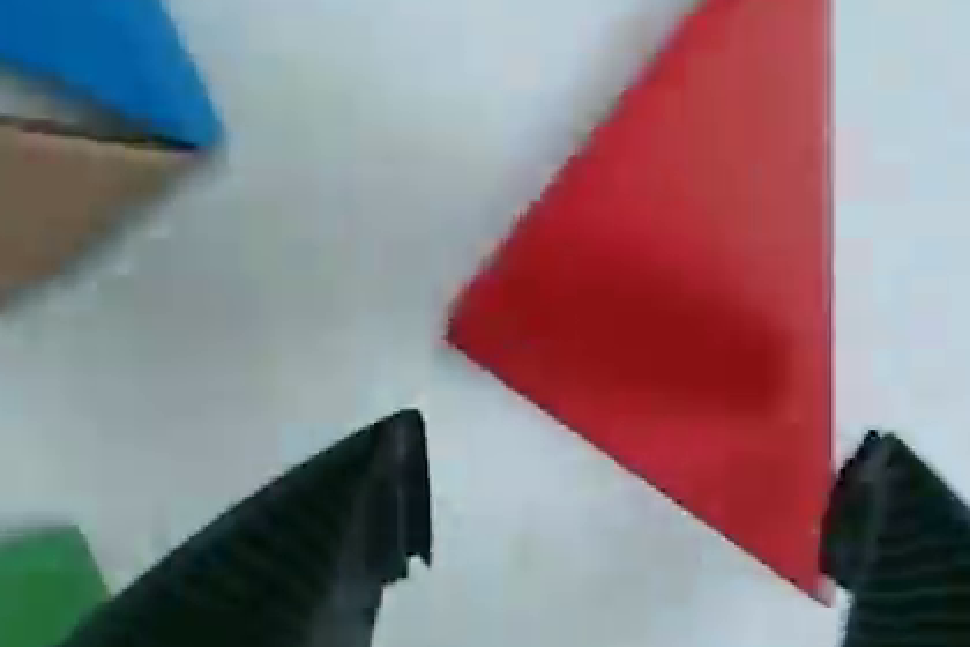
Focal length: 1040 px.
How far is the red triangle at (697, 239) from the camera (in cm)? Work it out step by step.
True size ~ 4.3 cm
Opposite edges: (501, 240), (829, 239)
Size in pixels = sqrt((829 - 501)**2 + (240 - 239)**2) = 328 px
Depth = focal length * true size / size in pixels = 1040 * 4.3 / 328 = 13.6 cm
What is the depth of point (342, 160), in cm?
13.4
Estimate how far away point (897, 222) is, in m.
0.136
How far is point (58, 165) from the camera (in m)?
0.128
